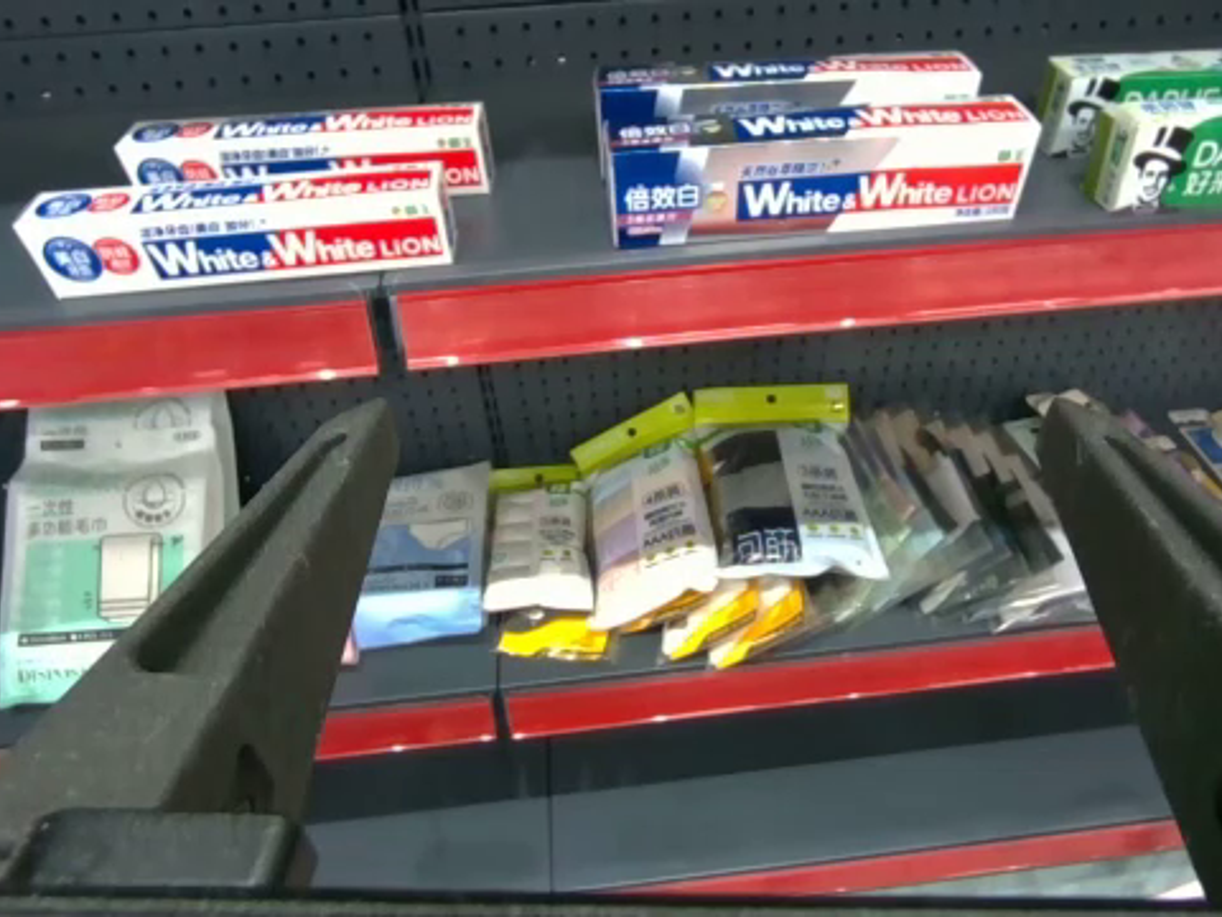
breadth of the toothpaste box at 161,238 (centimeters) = 5
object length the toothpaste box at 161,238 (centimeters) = 21
